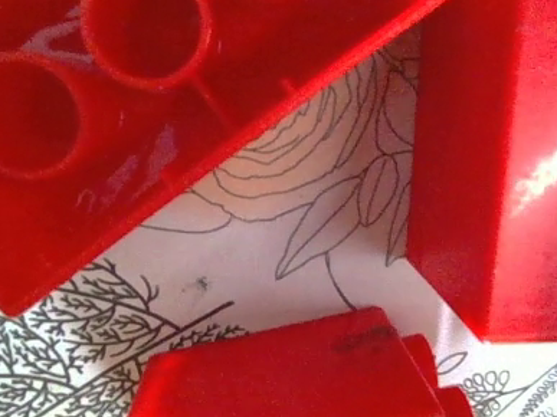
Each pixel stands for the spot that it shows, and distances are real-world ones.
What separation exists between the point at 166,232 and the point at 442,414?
0.155 feet

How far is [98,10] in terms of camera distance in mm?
58

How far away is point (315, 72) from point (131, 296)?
0.047m

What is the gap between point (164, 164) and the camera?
0.206 ft

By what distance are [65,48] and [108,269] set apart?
3.5 centimetres

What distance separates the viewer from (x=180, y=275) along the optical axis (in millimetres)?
86

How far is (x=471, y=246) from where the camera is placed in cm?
6.0

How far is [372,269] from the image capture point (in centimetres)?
8.8

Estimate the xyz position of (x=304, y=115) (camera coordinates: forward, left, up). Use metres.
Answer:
(0.082, -0.004, 0.013)

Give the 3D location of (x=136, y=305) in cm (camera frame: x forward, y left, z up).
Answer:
(8.7, 2.2, -1.5)

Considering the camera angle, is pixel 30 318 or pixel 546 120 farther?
pixel 30 318

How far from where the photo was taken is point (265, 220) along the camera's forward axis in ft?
0.280

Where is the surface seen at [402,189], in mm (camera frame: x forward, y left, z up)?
(85, -19, 3)

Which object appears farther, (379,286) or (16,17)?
(379,286)

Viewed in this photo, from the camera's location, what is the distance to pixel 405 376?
6.8 cm

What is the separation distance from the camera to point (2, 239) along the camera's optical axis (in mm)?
63

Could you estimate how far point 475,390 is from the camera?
0.304 feet

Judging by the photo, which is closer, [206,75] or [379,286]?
[206,75]

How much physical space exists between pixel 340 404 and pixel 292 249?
0.090 ft
